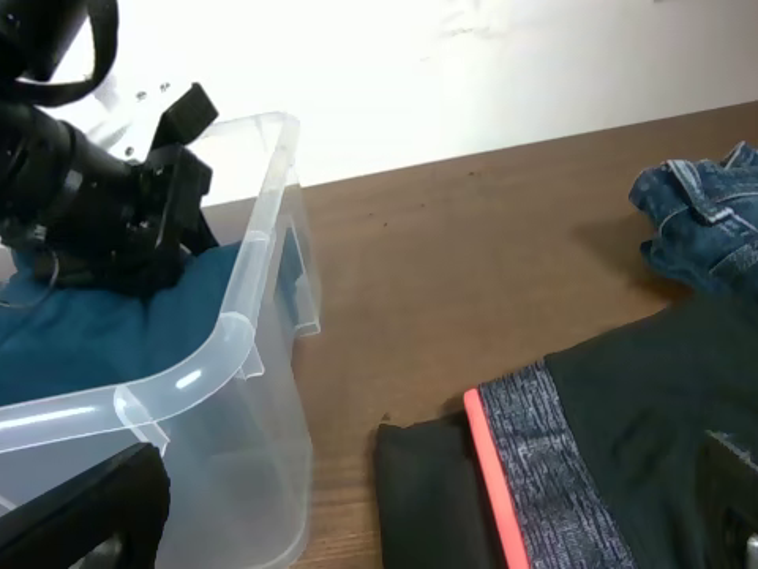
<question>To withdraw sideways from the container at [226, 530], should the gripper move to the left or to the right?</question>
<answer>right</answer>
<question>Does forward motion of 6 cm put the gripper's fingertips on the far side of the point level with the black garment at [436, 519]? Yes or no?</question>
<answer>no</answer>
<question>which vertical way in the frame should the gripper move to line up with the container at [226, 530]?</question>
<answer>down</answer>
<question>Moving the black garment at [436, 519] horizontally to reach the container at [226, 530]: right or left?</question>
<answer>left</answer>
